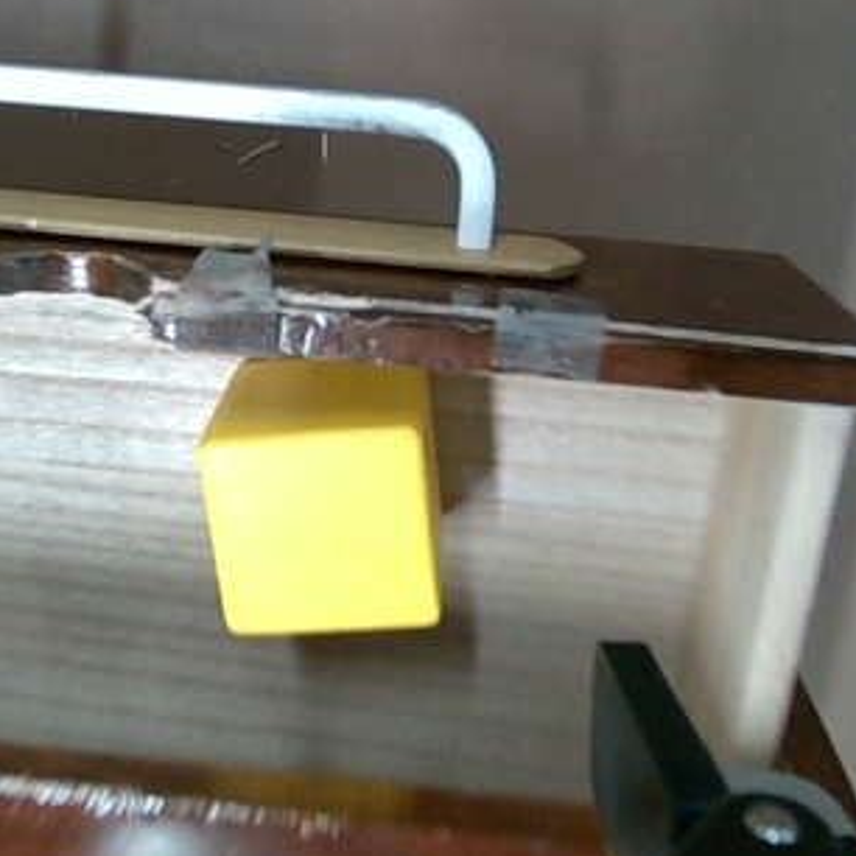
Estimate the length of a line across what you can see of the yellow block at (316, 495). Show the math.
Real size ≈ 5.0 cm
Edges: (207, 501), (434, 490)
Size in the image = sqrt((434 - 207)^2 + (501 - 490)^2) = 227 px
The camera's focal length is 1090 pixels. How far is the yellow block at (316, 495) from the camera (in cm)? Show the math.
Depth = focal length * real size / size in the image = 1090 * 5.0 / 227 = 24.0 cm
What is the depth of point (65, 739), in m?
0.32
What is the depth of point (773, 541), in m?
0.24
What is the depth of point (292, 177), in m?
0.39
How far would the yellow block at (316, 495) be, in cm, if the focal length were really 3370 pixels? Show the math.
Depth = focal length * real size / size in the image = 3370 * 5.0 / 227 = 74.2 cm
